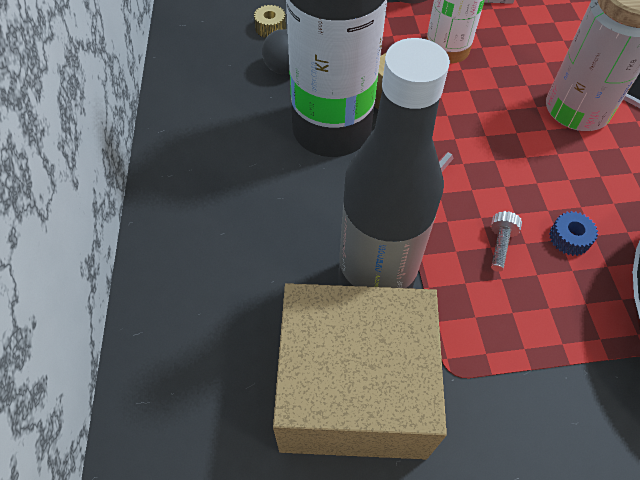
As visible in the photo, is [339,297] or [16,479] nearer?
[16,479]

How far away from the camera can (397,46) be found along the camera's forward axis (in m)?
0.28

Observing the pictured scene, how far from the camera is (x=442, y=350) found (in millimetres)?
440

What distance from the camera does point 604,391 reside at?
16.78 inches

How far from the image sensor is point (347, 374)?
357 millimetres

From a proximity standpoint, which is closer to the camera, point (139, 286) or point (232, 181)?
point (139, 286)

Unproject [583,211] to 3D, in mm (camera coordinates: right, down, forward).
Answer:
(230, -25, 507)

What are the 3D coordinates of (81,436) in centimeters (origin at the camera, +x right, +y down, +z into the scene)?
(-16.2, 13.4, 39.6)

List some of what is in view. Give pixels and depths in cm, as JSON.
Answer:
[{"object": "gear", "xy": [269, 20], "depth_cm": 61.3}, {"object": "box", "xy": [359, 372], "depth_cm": 35.8}]

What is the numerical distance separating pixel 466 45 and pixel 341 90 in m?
0.19

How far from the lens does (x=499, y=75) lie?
1.951 ft

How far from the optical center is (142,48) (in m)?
0.60

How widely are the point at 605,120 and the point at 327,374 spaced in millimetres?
373

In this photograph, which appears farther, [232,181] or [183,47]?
[183,47]

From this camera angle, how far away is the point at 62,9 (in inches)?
15.48

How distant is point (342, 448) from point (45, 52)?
12.42 inches

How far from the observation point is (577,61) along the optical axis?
0.50 metres

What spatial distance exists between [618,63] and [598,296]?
192mm
